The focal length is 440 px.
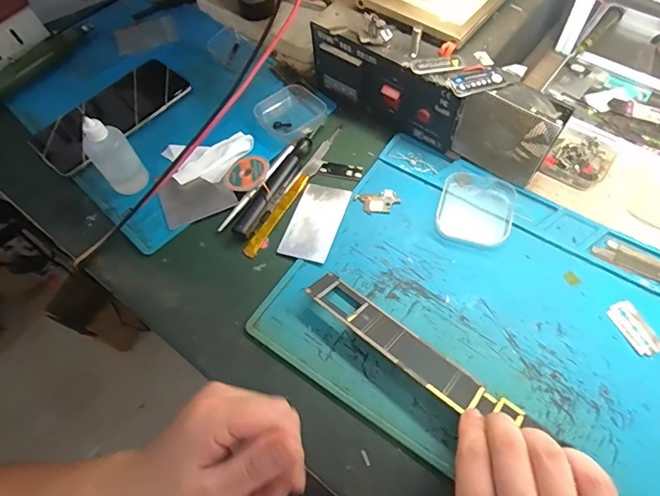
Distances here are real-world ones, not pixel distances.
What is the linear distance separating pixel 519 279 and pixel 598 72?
11.21 inches

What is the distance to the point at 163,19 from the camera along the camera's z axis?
0.567 m

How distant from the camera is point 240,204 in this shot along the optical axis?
0.413m

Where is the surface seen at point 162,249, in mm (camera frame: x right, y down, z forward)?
(-153, 2, 402)

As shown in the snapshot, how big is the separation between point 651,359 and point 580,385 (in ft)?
0.198

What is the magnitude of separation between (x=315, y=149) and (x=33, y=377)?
107.8cm

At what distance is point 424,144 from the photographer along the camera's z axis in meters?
0.431

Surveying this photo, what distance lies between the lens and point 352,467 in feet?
1.007

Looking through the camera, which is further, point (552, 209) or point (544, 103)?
point (552, 209)

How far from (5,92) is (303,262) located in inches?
16.16

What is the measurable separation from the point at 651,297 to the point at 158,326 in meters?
0.402

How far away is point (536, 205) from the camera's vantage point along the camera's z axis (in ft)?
1.271

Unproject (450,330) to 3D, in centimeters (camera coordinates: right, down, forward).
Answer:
(9.6, 6.5, 34.5)

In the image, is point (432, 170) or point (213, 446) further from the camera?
point (432, 170)

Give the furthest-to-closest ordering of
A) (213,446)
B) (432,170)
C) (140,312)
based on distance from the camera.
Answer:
(432,170) → (140,312) → (213,446)

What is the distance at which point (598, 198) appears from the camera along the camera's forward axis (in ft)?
1.300

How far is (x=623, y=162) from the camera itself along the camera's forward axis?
0.402 metres

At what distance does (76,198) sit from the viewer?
441mm

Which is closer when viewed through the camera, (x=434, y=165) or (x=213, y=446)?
(x=213, y=446)

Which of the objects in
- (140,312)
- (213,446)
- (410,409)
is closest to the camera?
(213,446)

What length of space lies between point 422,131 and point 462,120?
4.5cm

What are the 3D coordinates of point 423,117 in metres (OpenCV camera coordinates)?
(0.085, -0.119, 0.393)

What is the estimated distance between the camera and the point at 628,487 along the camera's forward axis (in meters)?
0.288
